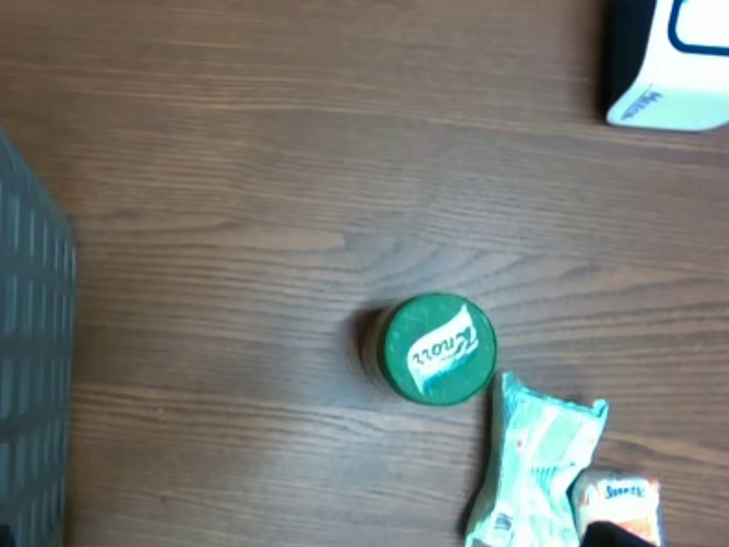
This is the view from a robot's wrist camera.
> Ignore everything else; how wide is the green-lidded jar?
Approximately 0.067 m.
